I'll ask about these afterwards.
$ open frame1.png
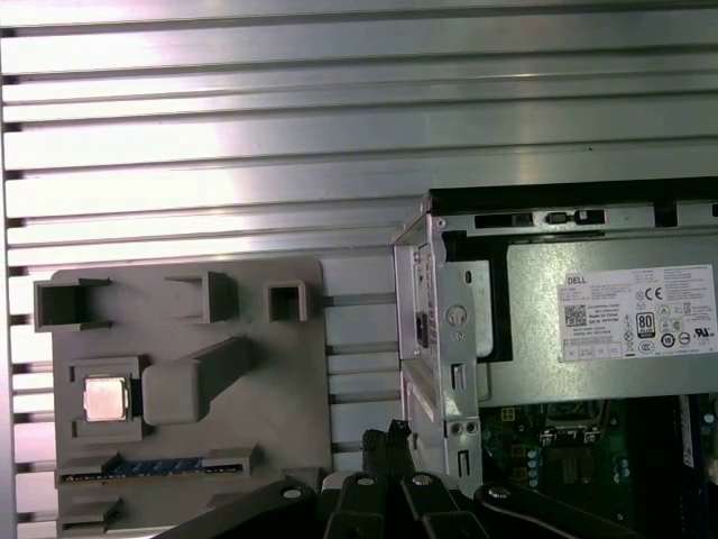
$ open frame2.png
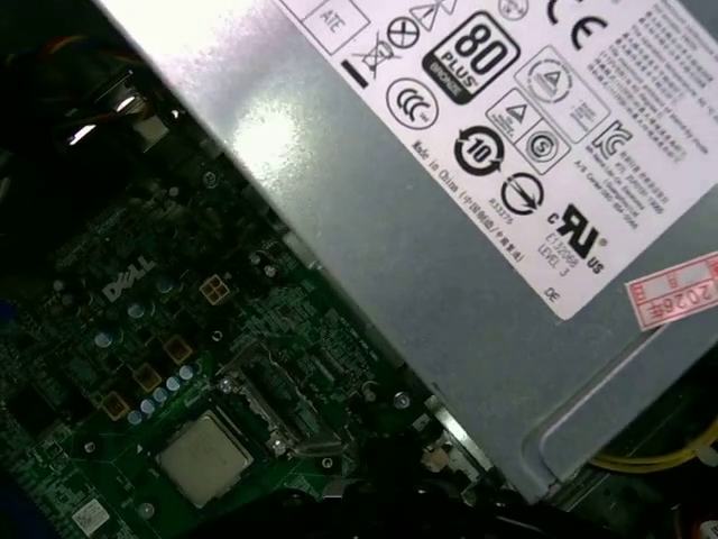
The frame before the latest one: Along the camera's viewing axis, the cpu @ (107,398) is thirteen inches out.
